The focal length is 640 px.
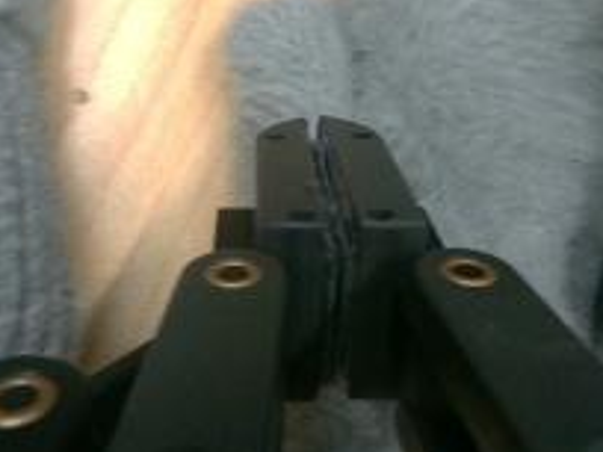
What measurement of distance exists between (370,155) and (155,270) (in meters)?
0.050

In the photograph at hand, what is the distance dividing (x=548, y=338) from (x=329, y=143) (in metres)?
0.052

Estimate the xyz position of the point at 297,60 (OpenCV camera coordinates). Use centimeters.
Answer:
(-0.1, -3.4, 12.9)

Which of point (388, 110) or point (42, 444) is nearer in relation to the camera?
point (42, 444)

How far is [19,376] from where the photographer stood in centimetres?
6.2

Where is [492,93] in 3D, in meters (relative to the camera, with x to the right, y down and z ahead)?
(0.039, -0.028, 0.134)

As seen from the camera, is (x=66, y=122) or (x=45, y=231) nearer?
(x=45, y=231)

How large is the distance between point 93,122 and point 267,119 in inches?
1.45

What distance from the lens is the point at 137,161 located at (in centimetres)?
13.0

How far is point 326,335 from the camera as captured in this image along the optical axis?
84 mm

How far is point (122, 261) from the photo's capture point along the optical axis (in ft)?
0.404

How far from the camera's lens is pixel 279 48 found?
0.425ft

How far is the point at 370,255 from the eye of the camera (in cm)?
8.0

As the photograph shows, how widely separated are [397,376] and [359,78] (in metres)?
0.075

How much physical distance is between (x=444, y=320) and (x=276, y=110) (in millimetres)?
72

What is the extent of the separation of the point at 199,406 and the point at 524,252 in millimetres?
90

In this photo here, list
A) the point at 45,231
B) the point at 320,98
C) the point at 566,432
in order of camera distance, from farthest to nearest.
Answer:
the point at 320,98
the point at 45,231
the point at 566,432

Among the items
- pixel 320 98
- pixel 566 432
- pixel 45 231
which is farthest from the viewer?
pixel 320 98

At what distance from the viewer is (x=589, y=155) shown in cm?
13.7

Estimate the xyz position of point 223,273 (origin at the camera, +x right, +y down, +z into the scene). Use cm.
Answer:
(-0.9, 0.6, 7.7)

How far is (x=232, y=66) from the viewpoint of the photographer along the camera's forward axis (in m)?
0.135

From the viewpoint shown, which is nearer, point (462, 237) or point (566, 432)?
point (566, 432)

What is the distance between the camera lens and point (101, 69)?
135 mm
